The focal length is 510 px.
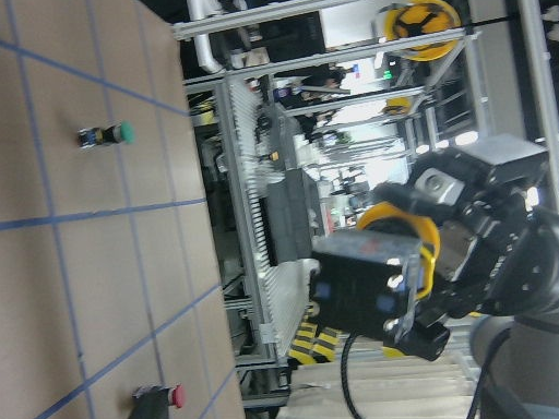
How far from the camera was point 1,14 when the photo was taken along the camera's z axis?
668mm

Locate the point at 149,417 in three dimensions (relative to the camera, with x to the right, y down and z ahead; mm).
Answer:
(-33, 53, 128)

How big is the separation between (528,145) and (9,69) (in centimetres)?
64.0

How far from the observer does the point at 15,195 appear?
2.110ft

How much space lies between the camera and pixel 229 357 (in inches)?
56.29

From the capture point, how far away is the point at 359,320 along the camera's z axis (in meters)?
0.242

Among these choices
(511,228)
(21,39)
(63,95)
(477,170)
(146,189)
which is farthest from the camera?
(146,189)

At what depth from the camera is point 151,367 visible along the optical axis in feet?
3.078

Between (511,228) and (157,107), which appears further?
(157,107)

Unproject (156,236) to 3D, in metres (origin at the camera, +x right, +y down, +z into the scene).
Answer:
(-0.257, 0.056, 1.059)

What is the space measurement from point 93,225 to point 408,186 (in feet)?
2.143

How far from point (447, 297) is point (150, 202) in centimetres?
81.7

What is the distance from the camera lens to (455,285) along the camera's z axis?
322 millimetres

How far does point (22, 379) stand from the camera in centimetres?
60.3

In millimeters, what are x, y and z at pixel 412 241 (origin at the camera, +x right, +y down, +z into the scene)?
(69, 17, 263)

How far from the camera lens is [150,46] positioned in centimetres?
117.8

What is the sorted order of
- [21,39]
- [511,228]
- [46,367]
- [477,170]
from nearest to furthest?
[477,170], [511,228], [46,367], [21,39]

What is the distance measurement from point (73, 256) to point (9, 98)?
0.236 meters

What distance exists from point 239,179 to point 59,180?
128.5cm

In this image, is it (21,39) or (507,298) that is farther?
(21,39)

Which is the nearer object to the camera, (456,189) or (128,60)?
(456,189)

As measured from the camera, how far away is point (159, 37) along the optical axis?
1255 millimetres

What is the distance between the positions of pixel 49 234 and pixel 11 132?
0.144 m
